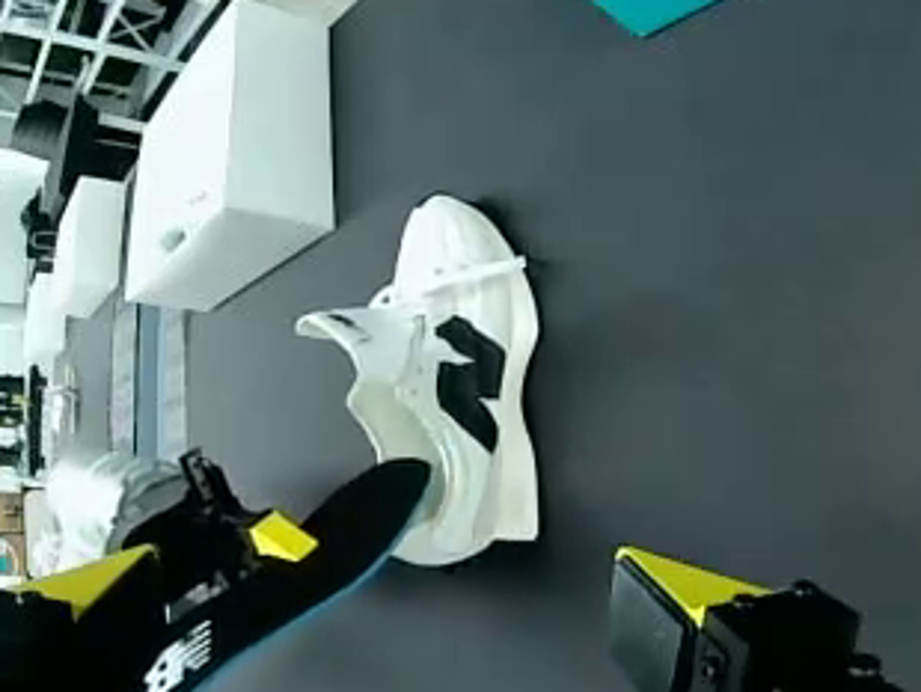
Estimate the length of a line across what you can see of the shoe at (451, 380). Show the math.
Actual span: about 14.0 cm
Endpoints: (360, 422), (534, 344)
Span in the image = sqrt((534 - 360)^2 + (422 - 344)^2) = 191 px
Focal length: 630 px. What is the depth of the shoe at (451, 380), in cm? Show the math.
Distance from the camera = focal length * actual span / span in the image = 630 * 14.0 / 191 = 46.2 cm
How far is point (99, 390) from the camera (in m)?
1.642
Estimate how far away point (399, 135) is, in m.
0.630
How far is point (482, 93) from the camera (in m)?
0.535
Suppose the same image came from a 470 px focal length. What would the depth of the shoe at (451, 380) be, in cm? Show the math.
Distance from the camera = focal length * actual span / span in the image = 470 * 14.0 / 191 = 34.5 cm
